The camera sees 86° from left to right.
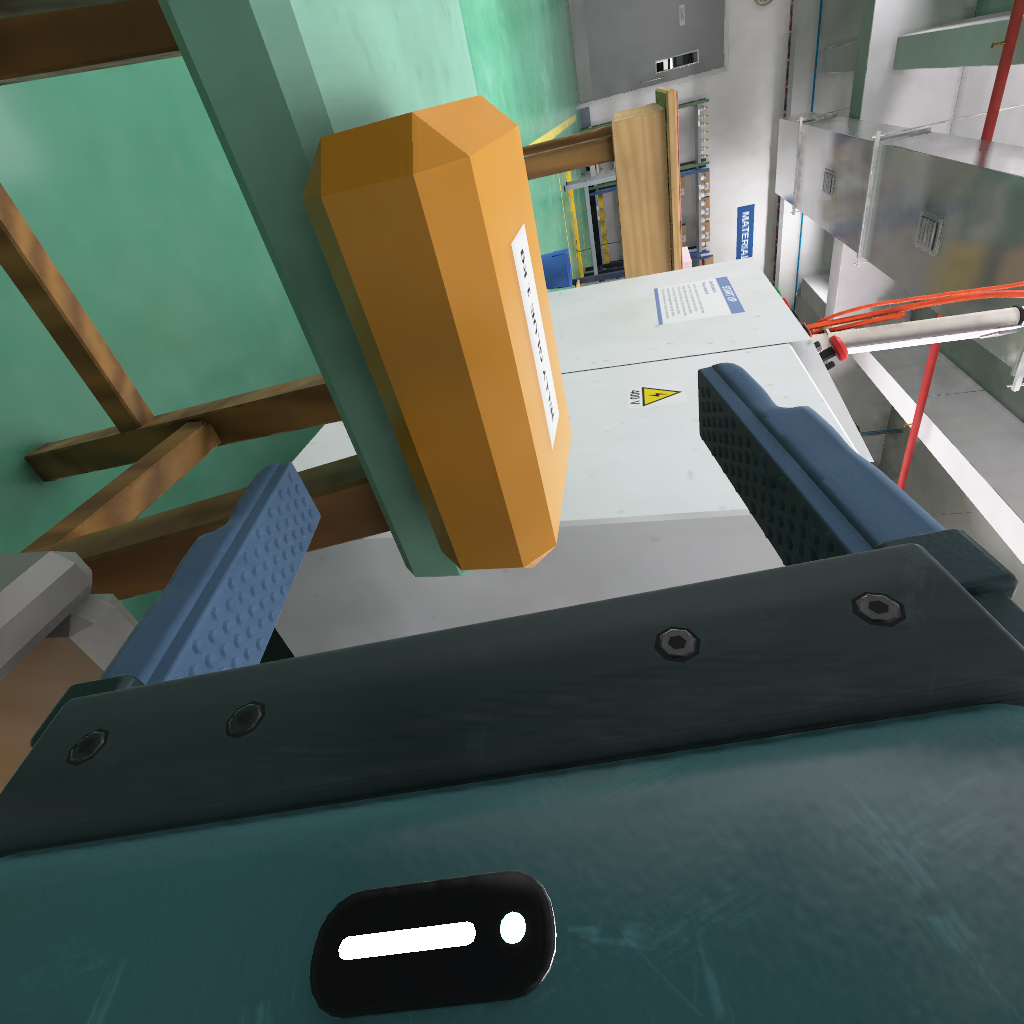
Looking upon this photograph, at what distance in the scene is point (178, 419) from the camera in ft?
1.733

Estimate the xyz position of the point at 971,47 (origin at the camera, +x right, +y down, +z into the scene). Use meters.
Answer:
(3.661, -3.701, 4.362)

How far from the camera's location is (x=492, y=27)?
3.127 metres

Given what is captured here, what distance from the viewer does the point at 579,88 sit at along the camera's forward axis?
27.185 feet

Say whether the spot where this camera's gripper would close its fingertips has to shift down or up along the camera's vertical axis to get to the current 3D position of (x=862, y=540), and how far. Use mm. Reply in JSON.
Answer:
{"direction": "down", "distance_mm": 22}

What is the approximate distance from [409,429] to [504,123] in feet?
0.378

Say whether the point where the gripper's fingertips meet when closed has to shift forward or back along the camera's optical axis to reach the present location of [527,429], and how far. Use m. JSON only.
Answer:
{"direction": "forward", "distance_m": 0.037}

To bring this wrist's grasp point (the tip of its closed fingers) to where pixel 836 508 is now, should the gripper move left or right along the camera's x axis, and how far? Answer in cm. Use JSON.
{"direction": "right", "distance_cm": 5.7}

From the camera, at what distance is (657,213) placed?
4.071 ft

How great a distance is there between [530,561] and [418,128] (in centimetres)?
14.4

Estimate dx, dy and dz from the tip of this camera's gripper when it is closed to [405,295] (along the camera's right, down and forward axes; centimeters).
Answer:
(-2.5, -4.3, 0.3)

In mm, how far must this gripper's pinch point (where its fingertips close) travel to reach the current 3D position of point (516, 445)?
38

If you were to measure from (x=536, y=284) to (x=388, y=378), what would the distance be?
0.275 feet

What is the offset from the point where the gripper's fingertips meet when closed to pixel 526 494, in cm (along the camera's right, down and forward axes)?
(1.0, 1.1, 5.0)

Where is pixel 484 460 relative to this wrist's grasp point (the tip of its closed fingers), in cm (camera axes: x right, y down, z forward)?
(-0.5, 0.0, 3.5)

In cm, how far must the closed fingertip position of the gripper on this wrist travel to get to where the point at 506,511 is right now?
5.1

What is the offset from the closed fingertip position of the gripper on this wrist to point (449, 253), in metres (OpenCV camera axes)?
(-0.012, -0.052, -0.003)

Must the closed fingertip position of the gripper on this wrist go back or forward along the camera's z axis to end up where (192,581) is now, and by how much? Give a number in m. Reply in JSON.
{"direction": "back", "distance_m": 0.038}

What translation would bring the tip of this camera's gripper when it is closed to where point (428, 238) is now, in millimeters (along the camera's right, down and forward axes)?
(-17, -54, -8)

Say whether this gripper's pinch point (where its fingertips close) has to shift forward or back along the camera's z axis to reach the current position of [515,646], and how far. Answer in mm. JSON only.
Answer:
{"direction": "back", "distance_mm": 88}
